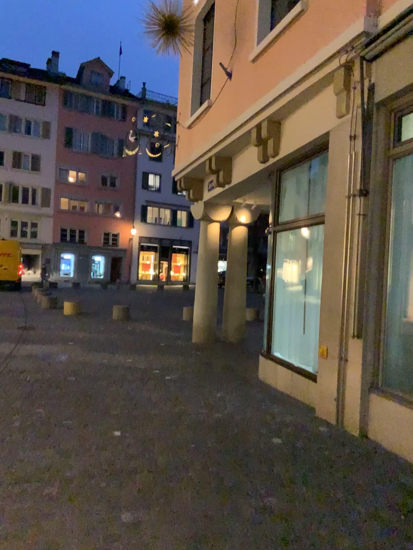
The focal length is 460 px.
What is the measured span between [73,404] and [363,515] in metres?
2.97

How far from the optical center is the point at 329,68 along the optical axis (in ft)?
14.3

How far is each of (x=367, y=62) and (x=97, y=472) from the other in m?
3.84

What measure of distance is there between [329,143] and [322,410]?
2.56 m

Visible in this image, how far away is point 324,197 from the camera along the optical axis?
178 inches

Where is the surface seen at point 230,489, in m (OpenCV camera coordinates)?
(0.15, 1.37, 2.83)

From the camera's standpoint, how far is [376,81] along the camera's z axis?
3834mm

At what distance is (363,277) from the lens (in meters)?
4.03

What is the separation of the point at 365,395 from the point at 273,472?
4.33ft

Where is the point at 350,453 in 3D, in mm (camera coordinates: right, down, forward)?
(1099, 1399, 3465)

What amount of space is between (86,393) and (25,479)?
2.05 metres

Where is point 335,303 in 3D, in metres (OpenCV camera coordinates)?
(1.20, 0.31, 4.23)

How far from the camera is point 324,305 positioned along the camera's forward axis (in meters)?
4.33

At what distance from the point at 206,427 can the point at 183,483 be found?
1.09 m

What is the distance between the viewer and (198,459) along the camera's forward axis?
327cm

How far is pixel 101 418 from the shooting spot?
13.5 feet

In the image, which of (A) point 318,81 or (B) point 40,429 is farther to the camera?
(A) point 318,81

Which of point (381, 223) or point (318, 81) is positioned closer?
point (381, 223)

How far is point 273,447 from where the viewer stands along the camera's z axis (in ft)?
11.7

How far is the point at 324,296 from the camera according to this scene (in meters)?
4.33
